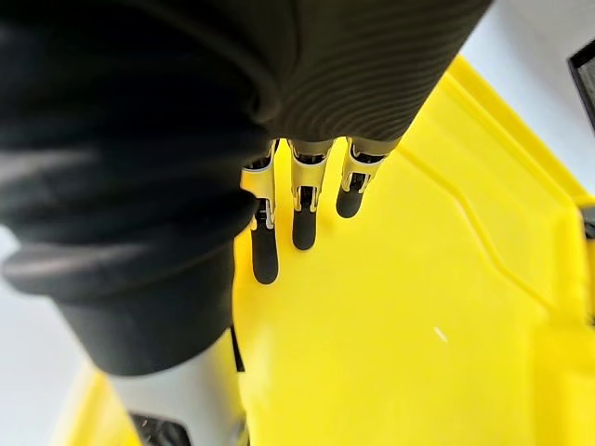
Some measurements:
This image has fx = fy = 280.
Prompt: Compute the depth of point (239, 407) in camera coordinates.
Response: Approximately 7.6cm.

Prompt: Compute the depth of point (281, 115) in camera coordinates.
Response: Approximately 7.4cm.

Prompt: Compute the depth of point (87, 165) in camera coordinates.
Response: Approximately 4.0cm.

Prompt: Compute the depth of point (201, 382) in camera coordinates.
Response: Approximately 6.3cm.

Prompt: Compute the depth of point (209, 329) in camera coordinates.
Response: Approximately 6.0cm.

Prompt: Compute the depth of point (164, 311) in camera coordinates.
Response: Approximately 5.3cm.

